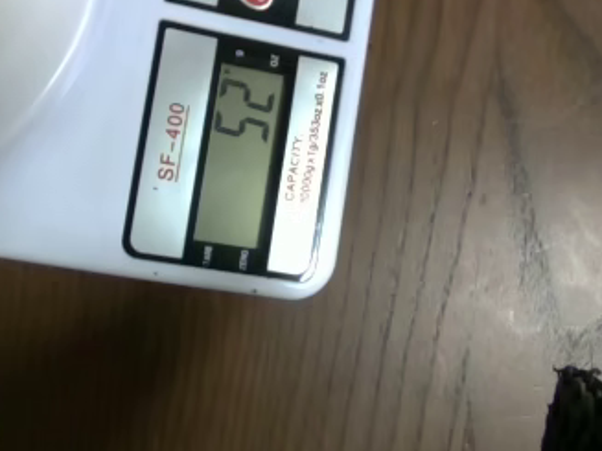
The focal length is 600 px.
width of the display at (242, 138) in scene = 1.9 centimetres
the display at (242, 138) span = 5.1 centimetres
